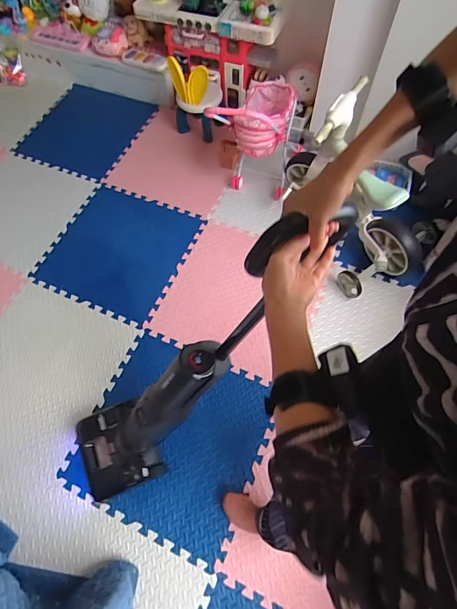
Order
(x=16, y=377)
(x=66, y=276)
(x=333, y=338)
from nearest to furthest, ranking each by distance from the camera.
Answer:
(x=333, y=338) < (x=16, y=377) < (x=66, y=276)

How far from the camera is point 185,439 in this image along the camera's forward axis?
4.120 ft

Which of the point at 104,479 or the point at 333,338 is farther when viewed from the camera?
the point at 104,479

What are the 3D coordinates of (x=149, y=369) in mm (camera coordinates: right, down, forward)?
(-289, 236, 1363)

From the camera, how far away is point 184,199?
70.10 inches

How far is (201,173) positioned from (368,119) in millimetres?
812

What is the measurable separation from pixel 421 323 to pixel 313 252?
8.66 inches

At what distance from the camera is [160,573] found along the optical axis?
109.5 centimetres

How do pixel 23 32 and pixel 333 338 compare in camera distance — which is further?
pixel 23 32

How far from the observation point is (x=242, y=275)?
1.52 m

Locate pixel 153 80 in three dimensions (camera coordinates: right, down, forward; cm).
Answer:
(-37.5, -111.4, 182.1)

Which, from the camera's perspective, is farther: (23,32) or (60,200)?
(23,32)

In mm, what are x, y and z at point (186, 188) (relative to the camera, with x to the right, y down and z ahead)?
(-205, -566, 1803)

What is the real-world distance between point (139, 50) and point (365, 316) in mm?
1647

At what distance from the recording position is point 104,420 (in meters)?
1.19

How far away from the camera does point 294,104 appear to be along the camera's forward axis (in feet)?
5.04

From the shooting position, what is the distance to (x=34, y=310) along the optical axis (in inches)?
57.74

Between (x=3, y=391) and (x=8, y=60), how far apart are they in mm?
1779

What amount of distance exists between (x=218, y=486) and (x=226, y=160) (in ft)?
4.01

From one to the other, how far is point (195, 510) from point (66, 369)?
2.183ft

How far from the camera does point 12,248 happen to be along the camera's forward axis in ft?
5.13

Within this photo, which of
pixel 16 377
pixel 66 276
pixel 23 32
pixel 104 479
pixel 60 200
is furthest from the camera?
pixel 23 32

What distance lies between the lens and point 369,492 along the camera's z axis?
0.909 feet
